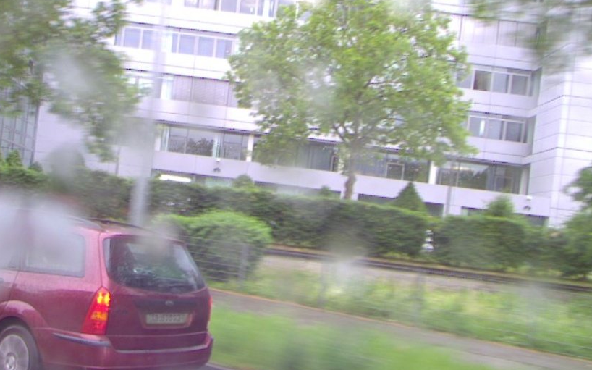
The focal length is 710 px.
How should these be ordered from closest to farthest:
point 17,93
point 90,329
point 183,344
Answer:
point 90,329, point 183,344, point 17,93

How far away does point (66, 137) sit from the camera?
186 ft

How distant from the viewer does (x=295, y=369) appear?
7479 mm

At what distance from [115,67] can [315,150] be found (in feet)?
149

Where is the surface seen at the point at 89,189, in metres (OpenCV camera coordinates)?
(-7.60, 0.15, 25.78)

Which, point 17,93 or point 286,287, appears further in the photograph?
point 286,287

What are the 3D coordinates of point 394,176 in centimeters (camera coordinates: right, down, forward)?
(864, -66, 6508)

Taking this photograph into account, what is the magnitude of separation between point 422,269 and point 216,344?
2037 centimetres

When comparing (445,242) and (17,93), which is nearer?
(17,93)

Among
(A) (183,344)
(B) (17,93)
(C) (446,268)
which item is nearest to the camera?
(A) (183,344)

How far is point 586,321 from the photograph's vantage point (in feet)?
58.6

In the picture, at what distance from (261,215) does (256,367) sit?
18661mm

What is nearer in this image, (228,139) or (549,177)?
(549,177)

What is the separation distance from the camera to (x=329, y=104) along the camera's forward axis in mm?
35071

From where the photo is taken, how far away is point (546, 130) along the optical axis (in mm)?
56140

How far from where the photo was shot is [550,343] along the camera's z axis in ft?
49.9

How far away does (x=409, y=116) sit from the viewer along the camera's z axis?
103 ft

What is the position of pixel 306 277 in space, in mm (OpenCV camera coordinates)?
(288, 2712, 21573)

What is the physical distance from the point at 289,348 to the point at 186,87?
51954mm

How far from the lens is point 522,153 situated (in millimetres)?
59341

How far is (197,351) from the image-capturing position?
5.80m

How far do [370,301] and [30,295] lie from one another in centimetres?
1267

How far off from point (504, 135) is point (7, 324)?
5741cm
